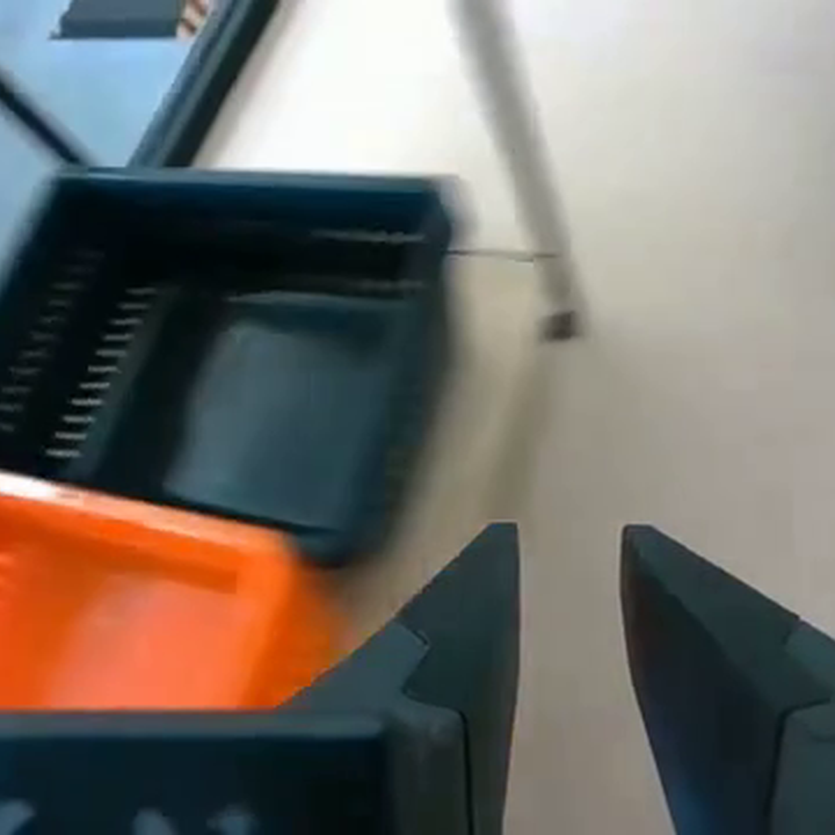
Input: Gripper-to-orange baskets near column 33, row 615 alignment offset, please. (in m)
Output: 0.20 to the left; 0.12 down
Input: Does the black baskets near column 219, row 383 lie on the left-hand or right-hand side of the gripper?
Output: left
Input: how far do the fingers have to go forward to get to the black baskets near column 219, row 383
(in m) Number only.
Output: 0.23
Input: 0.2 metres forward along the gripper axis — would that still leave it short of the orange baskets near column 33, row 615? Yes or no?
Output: No.
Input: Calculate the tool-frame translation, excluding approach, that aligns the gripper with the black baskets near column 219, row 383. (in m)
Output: 0.14 to the left; 0.04 down
